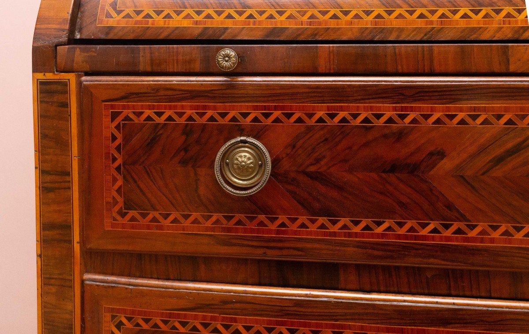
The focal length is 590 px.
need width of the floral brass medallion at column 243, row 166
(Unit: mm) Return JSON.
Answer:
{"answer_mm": 61}
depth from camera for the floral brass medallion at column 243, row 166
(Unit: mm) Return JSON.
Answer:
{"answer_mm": 615}
